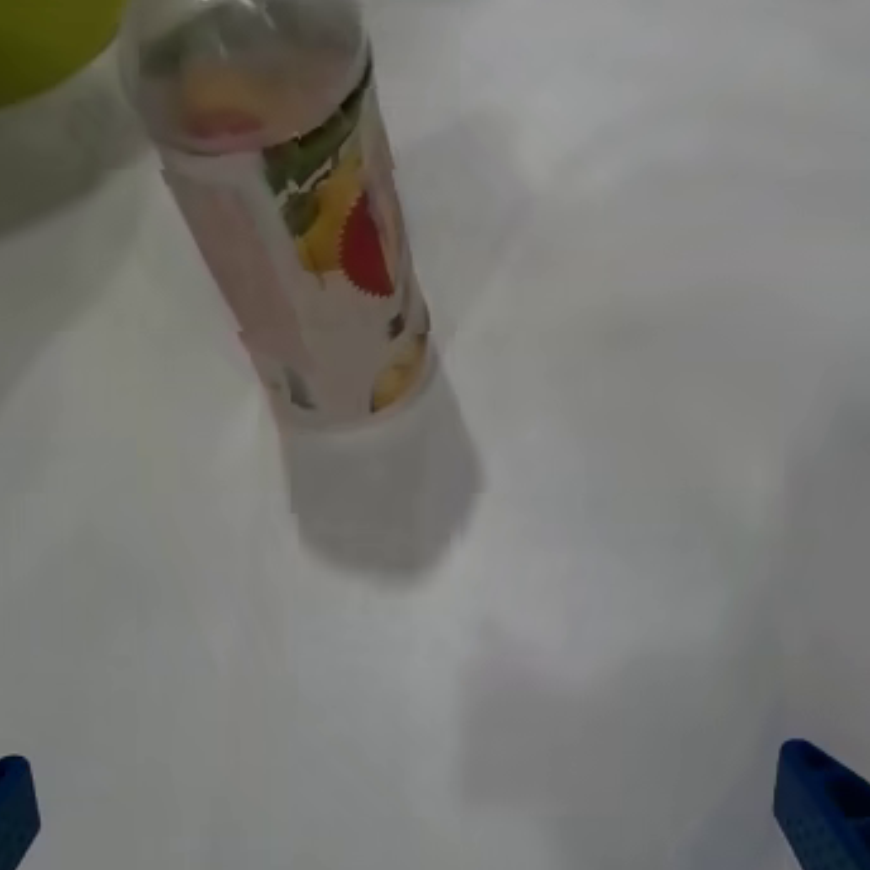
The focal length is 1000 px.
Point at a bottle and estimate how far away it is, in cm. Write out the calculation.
Pixel: (284, 155)
Endpoints: (154, 144), (372, 56)
Size in the image = √((372 - 154)² + (144 - 56)²) = 235 px
Real size ≈ 6.3 cm
Distance = focal length · real size / size in the image = 1000 · 6.3 / 235 = 26.8 cm
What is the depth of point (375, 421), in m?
0.38
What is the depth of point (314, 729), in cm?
32.5
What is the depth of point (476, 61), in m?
0.47
